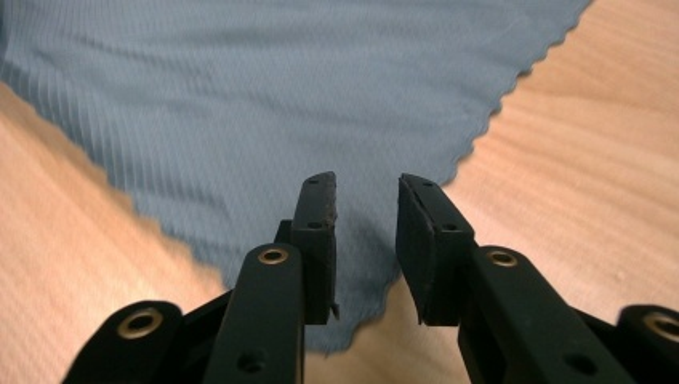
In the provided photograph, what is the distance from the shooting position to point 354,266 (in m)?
0.115

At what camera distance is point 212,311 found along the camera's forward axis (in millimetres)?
65

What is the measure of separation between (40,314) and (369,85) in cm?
14.3

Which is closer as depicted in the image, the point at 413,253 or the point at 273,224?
the point at 413,253

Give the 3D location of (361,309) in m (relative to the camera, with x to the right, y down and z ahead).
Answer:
(0.007, 0.037, 0.109)

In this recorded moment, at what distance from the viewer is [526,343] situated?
0.049 metres

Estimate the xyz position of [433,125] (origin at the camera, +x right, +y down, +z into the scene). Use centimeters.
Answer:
(3.8, -2.6, 13.9)

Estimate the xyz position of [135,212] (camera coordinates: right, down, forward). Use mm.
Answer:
(-74, 7, 126)

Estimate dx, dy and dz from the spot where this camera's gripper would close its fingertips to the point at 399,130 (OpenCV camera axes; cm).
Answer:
(1.5, -3.1, 2.6)

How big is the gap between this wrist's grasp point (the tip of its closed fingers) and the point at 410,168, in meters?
0.030

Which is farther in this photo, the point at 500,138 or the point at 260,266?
the point at 500,138

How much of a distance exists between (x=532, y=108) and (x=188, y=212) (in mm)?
141

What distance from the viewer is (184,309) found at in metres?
0.110

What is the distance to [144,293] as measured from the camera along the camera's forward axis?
0.369ft

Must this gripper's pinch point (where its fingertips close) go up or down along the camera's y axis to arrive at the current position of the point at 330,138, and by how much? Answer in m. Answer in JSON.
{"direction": "up", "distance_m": 0.028}

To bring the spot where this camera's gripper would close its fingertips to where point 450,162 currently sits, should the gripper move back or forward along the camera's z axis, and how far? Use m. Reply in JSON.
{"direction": "forward", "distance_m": 0.019}

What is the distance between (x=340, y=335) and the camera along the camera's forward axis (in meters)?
0.105

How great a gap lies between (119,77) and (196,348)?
14.2 cm

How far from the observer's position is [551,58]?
15.4cm

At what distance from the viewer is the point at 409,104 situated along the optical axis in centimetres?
14.4

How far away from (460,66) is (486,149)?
0.044 meters

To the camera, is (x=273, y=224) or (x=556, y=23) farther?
(x=556, y=23)

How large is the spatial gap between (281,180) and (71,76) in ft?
0.370

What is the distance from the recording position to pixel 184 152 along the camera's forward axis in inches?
5.36

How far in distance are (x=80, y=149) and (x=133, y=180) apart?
2.9cm

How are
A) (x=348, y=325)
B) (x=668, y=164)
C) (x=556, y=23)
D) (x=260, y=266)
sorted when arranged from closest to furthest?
(x=260, y=266), (x=348, y=325), (x=668, y=164), (x=556, y=23)

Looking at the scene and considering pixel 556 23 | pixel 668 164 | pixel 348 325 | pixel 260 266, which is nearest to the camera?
pixel 260 266
